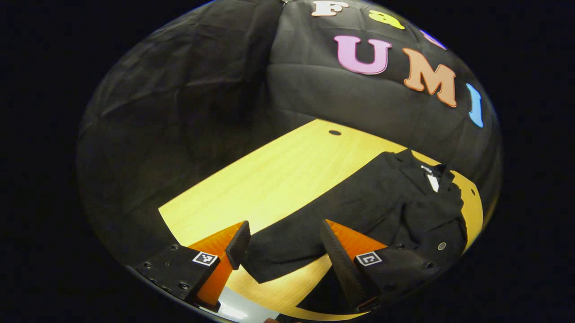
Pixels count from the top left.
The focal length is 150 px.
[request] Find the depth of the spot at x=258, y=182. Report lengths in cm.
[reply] 27.7
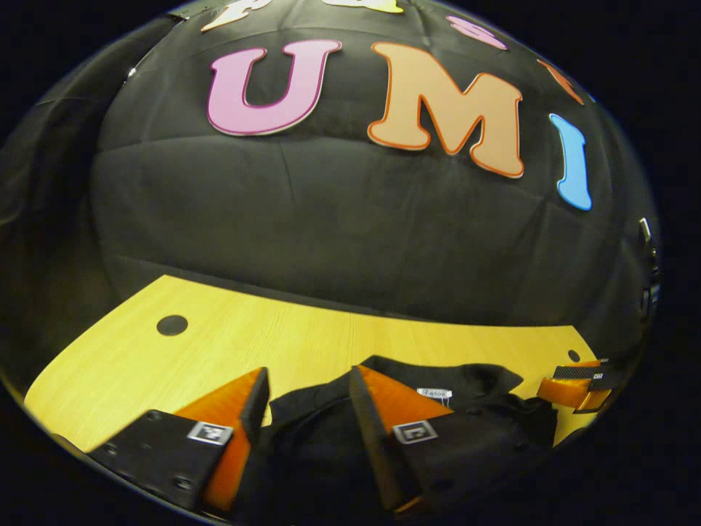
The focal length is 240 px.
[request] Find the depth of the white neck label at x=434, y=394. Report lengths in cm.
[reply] 24.1
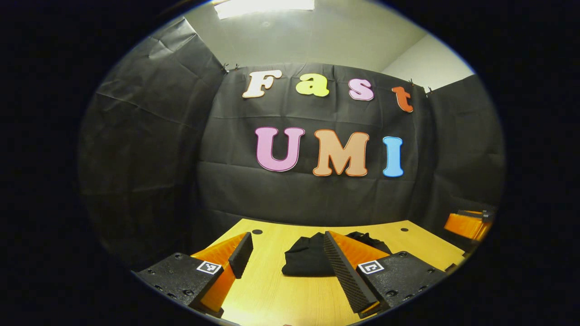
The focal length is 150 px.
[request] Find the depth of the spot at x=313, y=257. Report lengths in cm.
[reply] 42.5
